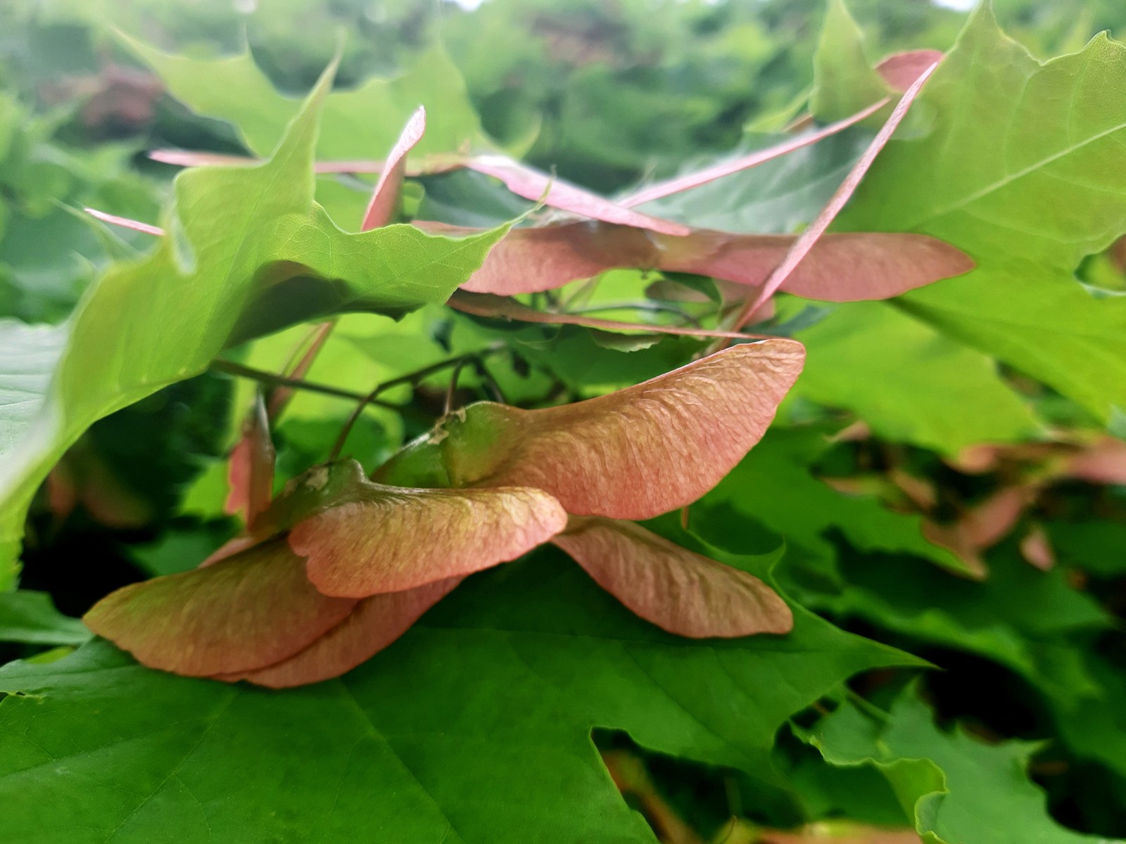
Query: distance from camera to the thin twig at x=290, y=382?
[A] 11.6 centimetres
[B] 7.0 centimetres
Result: A
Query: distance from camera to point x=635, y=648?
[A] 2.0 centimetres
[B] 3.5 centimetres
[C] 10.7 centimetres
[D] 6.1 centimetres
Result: C
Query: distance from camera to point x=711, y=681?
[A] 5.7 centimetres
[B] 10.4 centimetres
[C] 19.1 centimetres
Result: B
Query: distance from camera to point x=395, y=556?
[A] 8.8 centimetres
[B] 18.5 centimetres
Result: A
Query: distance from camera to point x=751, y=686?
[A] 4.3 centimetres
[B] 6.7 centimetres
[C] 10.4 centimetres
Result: C
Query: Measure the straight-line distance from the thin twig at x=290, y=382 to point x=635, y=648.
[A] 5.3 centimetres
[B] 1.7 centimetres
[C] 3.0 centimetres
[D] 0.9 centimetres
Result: A
